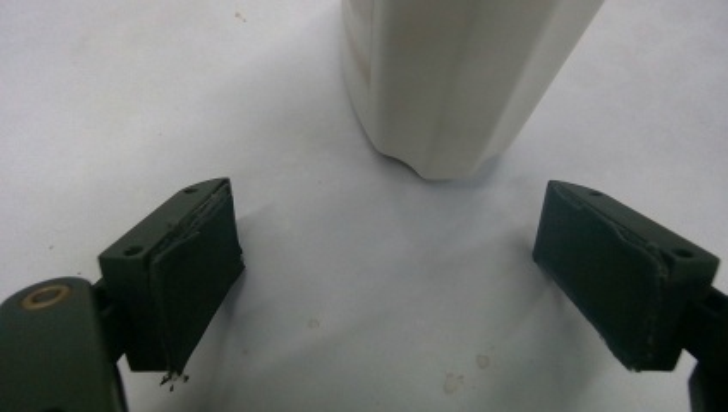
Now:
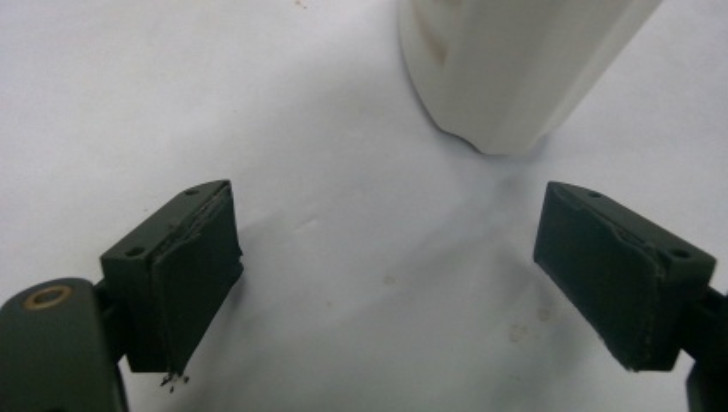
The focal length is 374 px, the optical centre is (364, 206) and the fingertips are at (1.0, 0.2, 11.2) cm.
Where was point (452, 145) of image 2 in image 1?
[392, 169]
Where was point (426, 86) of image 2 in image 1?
[361, 106]
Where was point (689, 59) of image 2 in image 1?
[653, 70]
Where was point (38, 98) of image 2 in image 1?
out of view
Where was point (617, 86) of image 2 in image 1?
[575, 100]
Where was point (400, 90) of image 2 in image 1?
[340, 110]
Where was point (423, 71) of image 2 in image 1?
[356, 90]
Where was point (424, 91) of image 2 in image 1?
[361, 111]
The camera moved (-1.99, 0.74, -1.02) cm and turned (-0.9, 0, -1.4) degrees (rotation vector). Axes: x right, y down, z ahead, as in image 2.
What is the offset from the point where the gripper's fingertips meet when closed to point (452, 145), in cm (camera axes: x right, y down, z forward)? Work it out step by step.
In image 1: (392, 169)
Lens distortion: small
Corrected for the turn = (392, 169) rotated by (0.9, 0, 1.4) degrees = (393, 164)
Disparity in x = 393 − 452 = -59 px
Pixels from centre = 393 − 364 = 29 px
Depth = (focal length × move right − pixels from centre × move ahead) ÷ disparity = (374 × (-1.99) − 29 × (-1.02)) ÷ (-59) = (-744.26 − (-29.58)) ÷ (-59) = -714.68 ÷ (-59) = 12.1 cm
Right of the camera = (x − centre x) × depth ÷ focal length = (452 − 364) × 12.1 ÷ 374 = 2.8 cm
Down from the camera = (y − centre y) × depth ÷ focal length = (145 − 206) × 12.1 ÷ 374 = -2.0 cm
Offset = (right, down, depth) − fingertips = (2.8, -2.0, 12.1) − (1.0, 0.2, 11.2) = (1.8, -2.2, 0.9) cm
Is that point where the fingertips would close? no
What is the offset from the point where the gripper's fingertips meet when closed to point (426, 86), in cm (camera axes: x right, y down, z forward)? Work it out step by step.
In image 1: (361, 106)
Lens distortion: small
Corrected for the turn = (361, 106) rotated by (0.9, 0, 1.4) degrees = (364, 100)
Disparity in x = 364 − 426 = -62 px
Pixels from centre = 364 − 364 = 0 px
Depth = (focal length × move right − pixels from centre × move ahead) ÷ disparity = (374 × (-1.99) − 0 × (-1.02)) ÷ (-62) = (-744.26 − 0) ÷ (-62) = -744.26 ÷ (-62) = 12.0 cm
Right of the camera = (x − centre x) × depth ÷ focal length = (426 − 364) × 12.0 ÷ 374 = 2.0 cm
Down from the camera = (y − centre y) × depth ÷ focal length = (86 − 206) × 12.0 ÷ 374 = -3.9 cm
Offset = (right, down, depth) − fingertips = (2.0, -3.9, 12.0) − (1.0, 0.2, 11.2) = (1.0, -4.1, 0.8) cm
Is that point where the fingertips would close? no
